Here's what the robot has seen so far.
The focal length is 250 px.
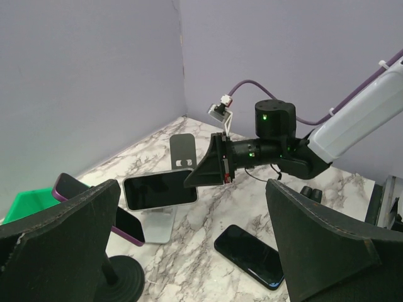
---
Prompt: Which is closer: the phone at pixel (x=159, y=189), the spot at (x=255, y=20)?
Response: the phone at pixel (x=159, y=189)

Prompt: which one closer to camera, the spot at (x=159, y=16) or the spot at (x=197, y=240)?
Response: the spot at (x=197, y=240)

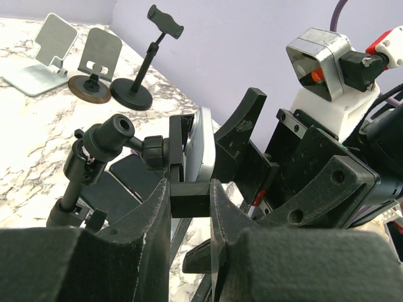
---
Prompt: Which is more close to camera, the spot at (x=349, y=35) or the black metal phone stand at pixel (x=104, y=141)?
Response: the black metal phone stand at pixel (x=104, y=141)

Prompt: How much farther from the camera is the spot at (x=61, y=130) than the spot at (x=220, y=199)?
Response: 34.2 cm

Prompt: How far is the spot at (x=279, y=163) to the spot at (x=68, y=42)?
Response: 47.1 cm

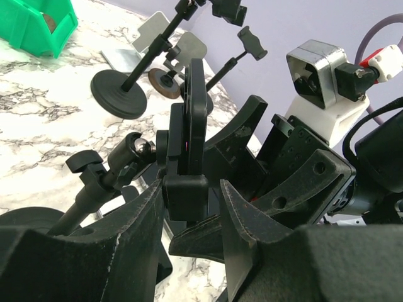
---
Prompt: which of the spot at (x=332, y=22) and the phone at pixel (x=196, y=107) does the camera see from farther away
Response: the spot at (x=332, y=22)

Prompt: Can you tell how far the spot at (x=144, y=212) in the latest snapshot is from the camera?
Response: 9.5 cm

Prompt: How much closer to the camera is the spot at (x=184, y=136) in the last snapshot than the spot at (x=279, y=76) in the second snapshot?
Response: 55.9 cm

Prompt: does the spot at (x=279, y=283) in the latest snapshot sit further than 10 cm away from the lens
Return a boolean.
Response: false

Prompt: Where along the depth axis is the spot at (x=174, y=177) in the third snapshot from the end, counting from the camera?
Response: 50.8 cm

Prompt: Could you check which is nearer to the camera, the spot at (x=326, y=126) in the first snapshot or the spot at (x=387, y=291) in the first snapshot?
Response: the spot at (x=387, y=291) in the first snapshot

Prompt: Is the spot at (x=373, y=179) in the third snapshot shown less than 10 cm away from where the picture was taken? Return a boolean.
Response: false

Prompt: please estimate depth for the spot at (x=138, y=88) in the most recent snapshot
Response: 51.1 cm

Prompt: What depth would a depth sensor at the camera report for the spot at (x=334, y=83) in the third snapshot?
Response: 17.4 cm

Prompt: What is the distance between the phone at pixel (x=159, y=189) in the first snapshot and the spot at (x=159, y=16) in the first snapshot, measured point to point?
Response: 58.1 cm

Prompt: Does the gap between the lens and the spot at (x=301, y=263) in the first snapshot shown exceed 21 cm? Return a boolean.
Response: false

